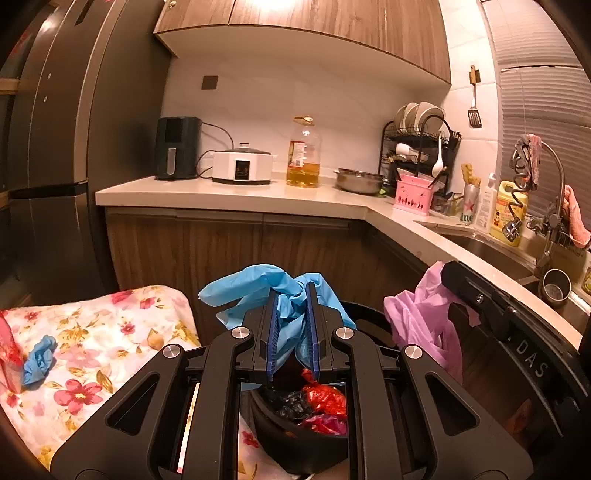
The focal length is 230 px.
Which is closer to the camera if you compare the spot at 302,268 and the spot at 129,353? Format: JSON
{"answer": "spot at 129,353"}
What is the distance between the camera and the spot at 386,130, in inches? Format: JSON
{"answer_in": 46.2}
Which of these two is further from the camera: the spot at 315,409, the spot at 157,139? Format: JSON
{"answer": "spot at 157,139"}
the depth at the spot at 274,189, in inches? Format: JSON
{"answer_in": 32.8}
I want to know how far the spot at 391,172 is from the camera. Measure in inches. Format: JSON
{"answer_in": 45.6}
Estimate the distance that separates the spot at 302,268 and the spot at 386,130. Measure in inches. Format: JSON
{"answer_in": 39.3}
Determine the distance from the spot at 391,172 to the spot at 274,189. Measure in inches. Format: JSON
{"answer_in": 28.8}
